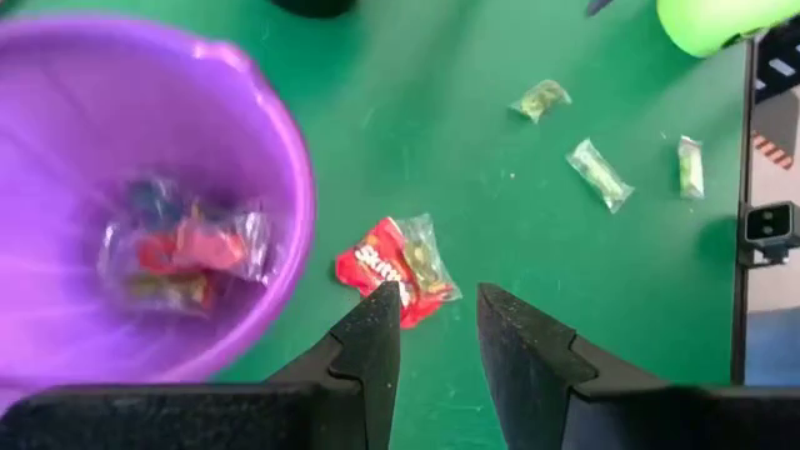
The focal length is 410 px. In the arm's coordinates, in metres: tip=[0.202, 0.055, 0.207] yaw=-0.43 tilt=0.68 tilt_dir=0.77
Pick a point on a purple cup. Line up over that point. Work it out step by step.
Purple cup: pixel (138, 100)
Spot straight below the gripper: (338, 329)
Gap right in the image ≈ -0.124 m
Gap up in the image ≈ 0.112 m
Image right, in the arm's axes = (cos(yaw), sin(yaw)) = (cos(-0.43), sin(-0.43)) = (0.909, -0.417)
Image up, in the arm's axes = (-sin(yaw), cos(yaw)) = (0.417, 0.909)
Move = gap right * image right + gap up * image up = -0.124 * (0.909, -0.417) + 0.112 * (0.417, 0.909) = (-0.066, 0.154) m
New position = tip + move = (0.202, 0.055) + (-0.066, 0.154) = (0.136, 0.209) m
Distance to move = sqrt((-0.066)^2 + 0.154^2) = 0.168 m
Lined up to begin with (within 0.02 m)? 0.168 >= 0.02, so no
